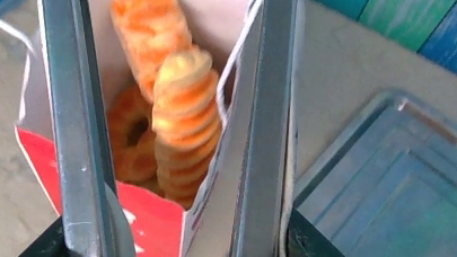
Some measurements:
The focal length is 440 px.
the orange-brown pastry at pixel [148, 19] side relative to gripper (left/right):
Left.
tool tip to the orange-brown pastry at pixel [148, 19] along axis:
27.9 cm.
